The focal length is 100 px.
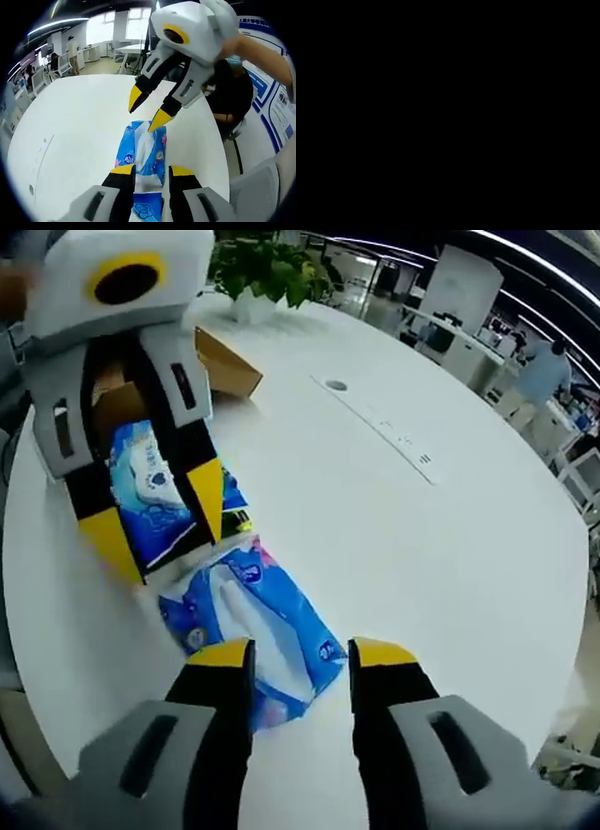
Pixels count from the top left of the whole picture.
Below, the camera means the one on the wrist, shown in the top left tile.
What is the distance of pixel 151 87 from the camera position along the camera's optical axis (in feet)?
0.458

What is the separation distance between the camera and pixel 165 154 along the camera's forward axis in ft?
0.657

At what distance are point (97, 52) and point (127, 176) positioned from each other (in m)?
4.493

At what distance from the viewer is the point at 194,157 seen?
0.735ft

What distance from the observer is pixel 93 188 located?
49 millimetres

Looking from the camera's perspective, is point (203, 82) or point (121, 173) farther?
point (203, 82)

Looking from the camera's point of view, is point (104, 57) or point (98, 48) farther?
point (104, 57)

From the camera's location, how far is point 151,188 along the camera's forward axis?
0.548ft

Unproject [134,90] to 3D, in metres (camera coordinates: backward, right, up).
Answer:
(-0.147, -0.028, 0.047)

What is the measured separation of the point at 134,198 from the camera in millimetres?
119

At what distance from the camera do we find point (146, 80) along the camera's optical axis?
0.134 m

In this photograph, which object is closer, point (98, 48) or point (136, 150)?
point (136, 150)

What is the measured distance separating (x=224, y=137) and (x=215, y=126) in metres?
0.562

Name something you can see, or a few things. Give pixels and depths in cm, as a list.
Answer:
- blue tissue pack (141, 153): 16.3 cm

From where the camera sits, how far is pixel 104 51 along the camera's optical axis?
2958mm

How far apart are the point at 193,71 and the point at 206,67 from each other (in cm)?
1.8

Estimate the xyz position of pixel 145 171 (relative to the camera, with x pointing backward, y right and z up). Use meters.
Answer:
(-0.149, -0.013, -0.087)

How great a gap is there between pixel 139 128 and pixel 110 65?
317.9cm
